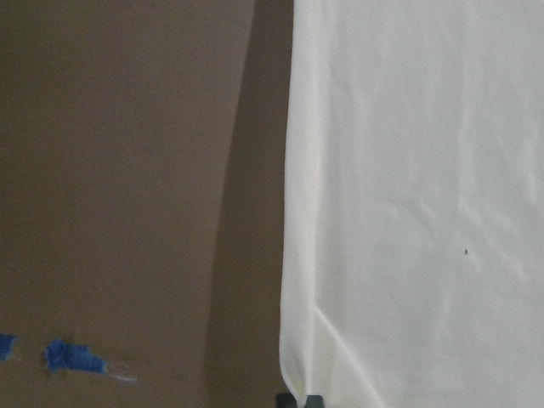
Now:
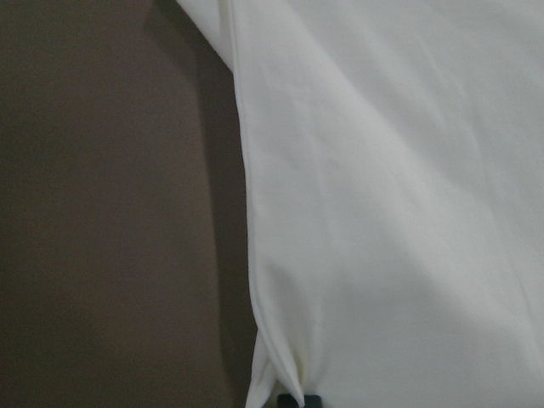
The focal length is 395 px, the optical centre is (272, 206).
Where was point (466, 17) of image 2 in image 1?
out of view
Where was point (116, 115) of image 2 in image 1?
out of view
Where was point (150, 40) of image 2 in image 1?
out of view
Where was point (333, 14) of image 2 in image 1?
out of view
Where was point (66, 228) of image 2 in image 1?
out of view
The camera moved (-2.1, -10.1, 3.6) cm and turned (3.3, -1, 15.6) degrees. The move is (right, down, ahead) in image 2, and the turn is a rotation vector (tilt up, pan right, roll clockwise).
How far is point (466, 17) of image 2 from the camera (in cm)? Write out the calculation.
Same point in image 1: out of view, so can't triangulate
Estimated depth ≈ 22.3 cm
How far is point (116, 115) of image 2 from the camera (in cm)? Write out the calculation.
Same point in image 1: out of view, so can't triangulate
Estimated depth ≈ 17.5 cm
